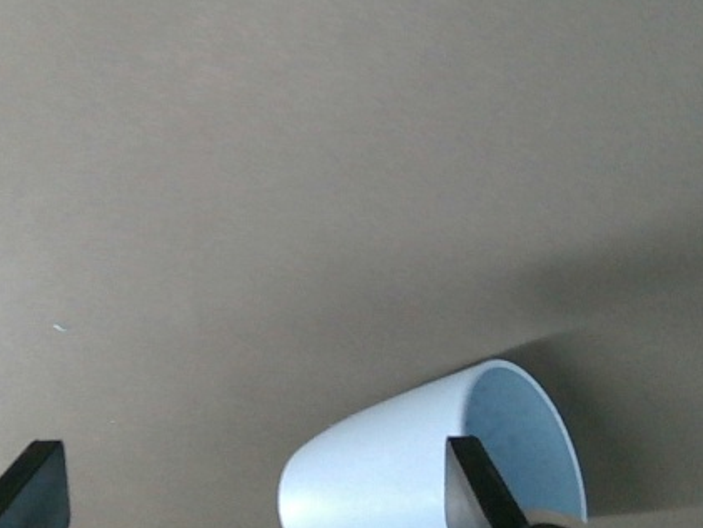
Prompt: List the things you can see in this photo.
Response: cup, two gripper fingers, grey surface

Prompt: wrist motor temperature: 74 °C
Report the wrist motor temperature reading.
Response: The wrist motor temperature is 74 °C.

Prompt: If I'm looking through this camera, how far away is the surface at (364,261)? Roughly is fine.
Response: About 274 mm.

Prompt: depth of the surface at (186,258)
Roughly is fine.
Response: About 315 mm.

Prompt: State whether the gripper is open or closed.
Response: open

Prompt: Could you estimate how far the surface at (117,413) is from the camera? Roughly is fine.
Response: About 381 mm.

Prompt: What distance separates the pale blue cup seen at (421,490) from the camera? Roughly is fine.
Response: About 216 mm.

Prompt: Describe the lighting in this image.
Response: dim and uneven, with soft shadows

